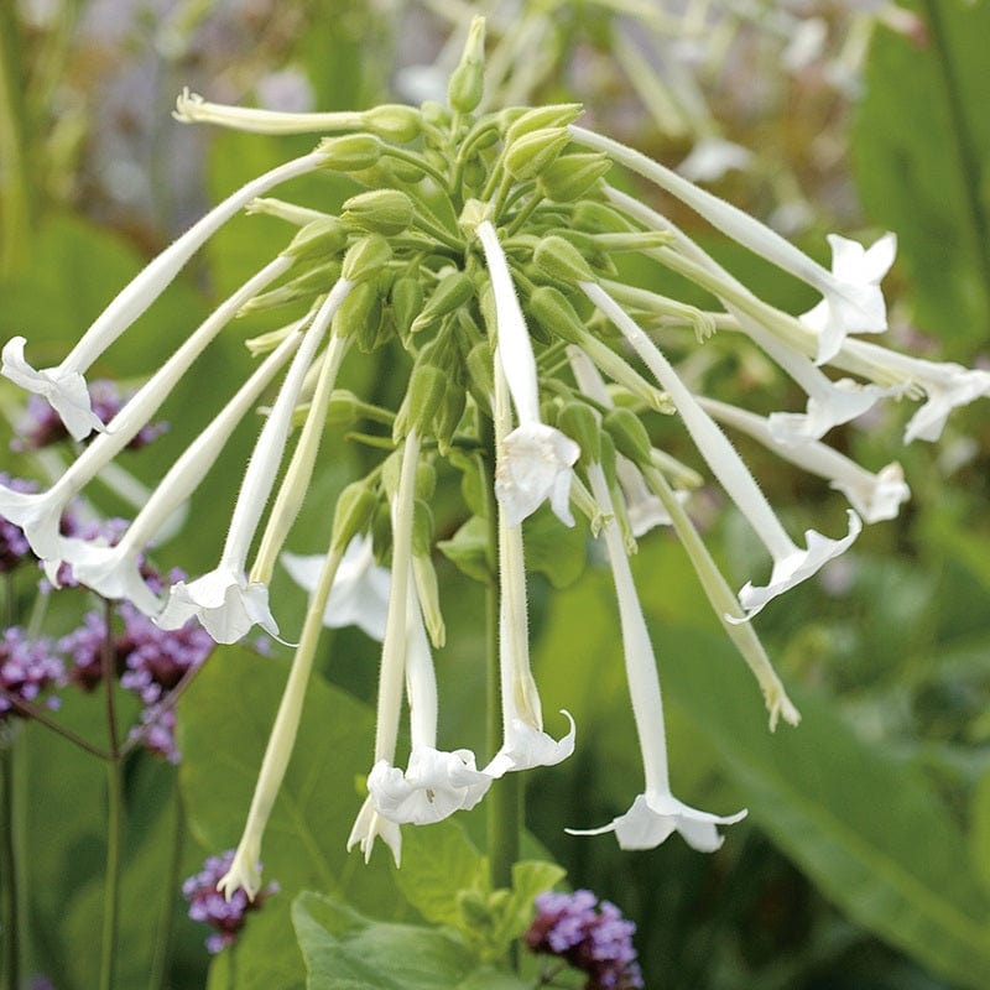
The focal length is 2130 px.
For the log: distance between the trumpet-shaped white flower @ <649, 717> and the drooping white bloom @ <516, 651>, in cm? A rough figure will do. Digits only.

4

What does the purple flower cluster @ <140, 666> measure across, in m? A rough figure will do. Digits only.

0.04

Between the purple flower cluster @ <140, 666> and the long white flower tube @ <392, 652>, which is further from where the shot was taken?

purple flower cluster

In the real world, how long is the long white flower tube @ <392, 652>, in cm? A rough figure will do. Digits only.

8

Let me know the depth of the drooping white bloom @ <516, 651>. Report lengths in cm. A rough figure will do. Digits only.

38

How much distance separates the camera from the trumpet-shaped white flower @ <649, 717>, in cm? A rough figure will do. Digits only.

41

